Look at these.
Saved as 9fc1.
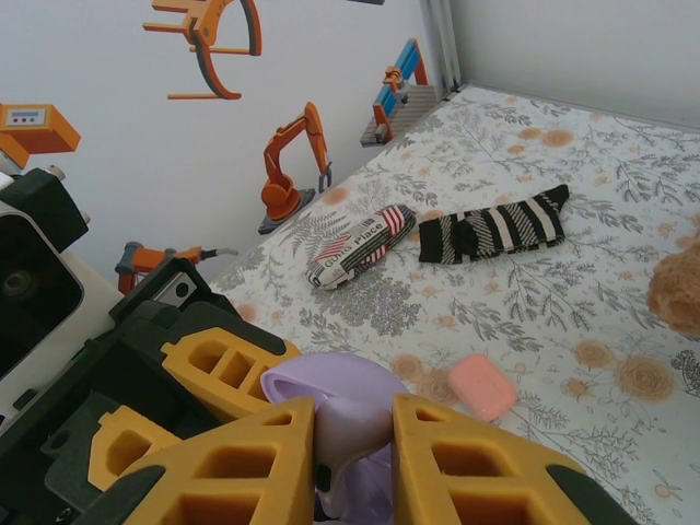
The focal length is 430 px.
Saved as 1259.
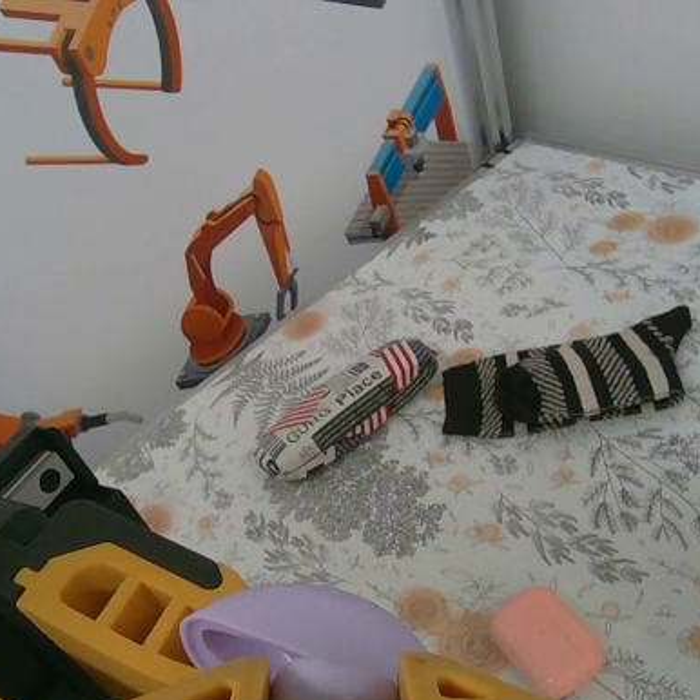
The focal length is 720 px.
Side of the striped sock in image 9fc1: right.
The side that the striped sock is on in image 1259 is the right.
